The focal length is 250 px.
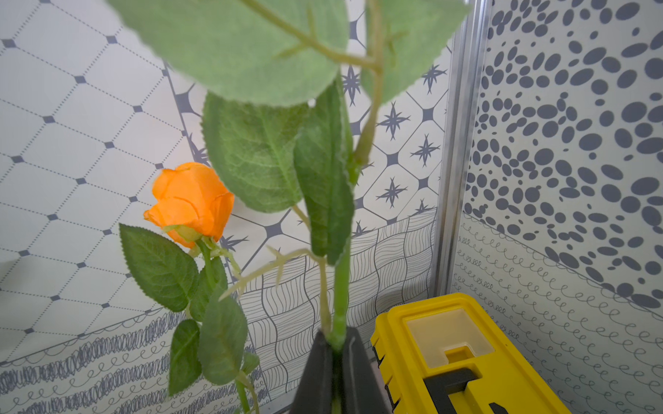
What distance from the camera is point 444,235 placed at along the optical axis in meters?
0.49

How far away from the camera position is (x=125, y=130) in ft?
0.82

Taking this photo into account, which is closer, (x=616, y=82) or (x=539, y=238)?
(x=616, y=82)

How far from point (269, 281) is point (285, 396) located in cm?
25.4

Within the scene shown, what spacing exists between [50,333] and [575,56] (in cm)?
65.9

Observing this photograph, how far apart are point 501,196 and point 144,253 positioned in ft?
1.49

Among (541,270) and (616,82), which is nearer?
(616,82)

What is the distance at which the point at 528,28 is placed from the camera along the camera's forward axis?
0.985ft

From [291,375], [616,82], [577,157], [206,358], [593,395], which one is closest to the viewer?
[206,358]

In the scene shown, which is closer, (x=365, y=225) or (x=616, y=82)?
(x=616, y=82)

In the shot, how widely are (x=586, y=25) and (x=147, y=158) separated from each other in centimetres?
48.5

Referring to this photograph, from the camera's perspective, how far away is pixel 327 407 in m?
0.07

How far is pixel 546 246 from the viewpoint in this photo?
346 mm

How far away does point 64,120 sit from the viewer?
23.0cm

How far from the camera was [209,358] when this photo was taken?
154 millimetres

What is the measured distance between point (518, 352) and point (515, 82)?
33.2 cm

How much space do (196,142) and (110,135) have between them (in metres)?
0.08

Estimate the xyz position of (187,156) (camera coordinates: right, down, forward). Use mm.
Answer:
(-163, -54, 280)

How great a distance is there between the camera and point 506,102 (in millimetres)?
348

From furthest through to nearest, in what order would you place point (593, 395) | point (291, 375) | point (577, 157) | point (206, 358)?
point (291, 375)
point (593, 395)
point (577, 157)
point (206, 358)

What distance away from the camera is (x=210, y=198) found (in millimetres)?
194

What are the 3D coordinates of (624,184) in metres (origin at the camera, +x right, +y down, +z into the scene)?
(0.310, -0.022, 0.257)

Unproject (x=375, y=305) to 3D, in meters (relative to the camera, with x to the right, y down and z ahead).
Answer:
(0.090, 0.188, 0.510)
